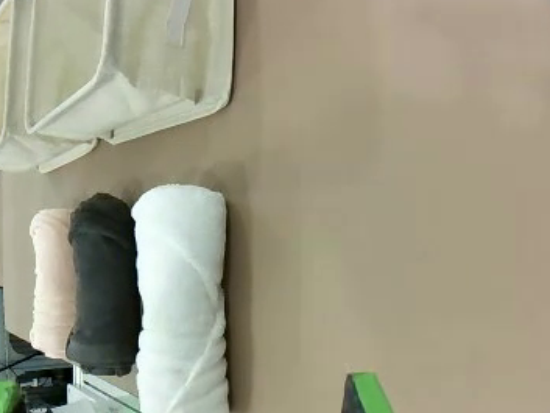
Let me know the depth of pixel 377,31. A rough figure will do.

About 39 centimetres from the camera.

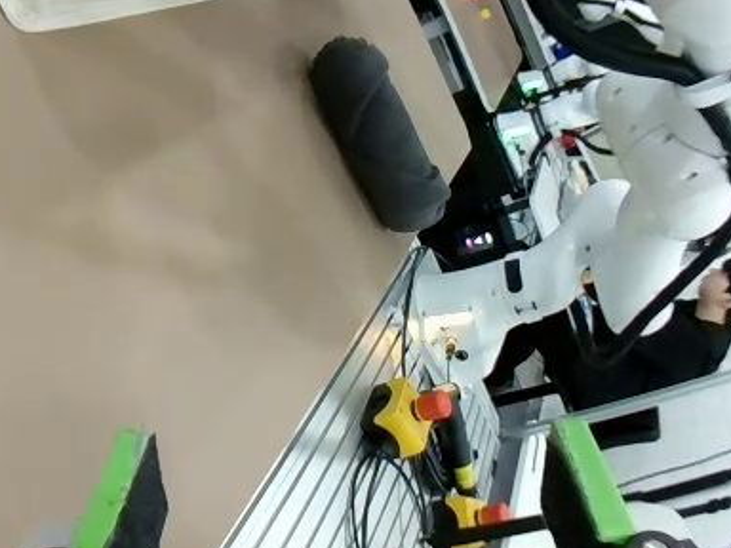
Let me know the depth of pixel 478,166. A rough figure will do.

About 207 centimetres from the camera.

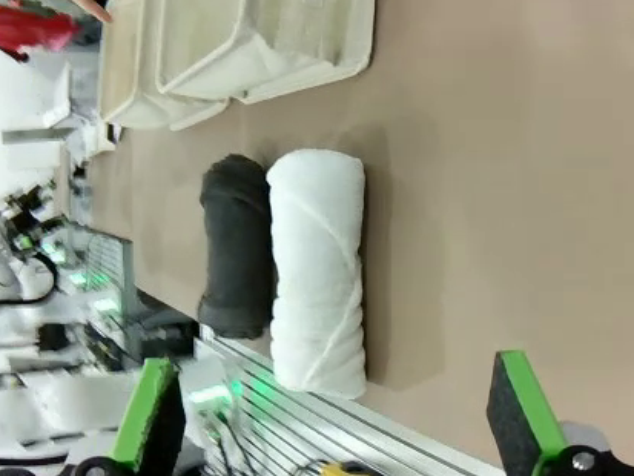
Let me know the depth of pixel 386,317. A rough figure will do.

About 48 centimetres from the camera.

